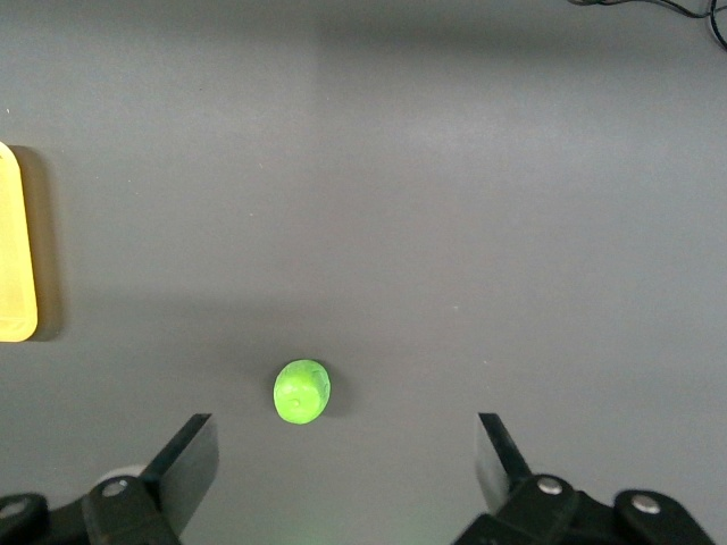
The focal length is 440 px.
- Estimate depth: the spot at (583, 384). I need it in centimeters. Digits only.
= 59.8
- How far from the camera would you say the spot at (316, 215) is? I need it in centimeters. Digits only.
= 56.7
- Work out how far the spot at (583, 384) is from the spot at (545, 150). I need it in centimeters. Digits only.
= 31.8
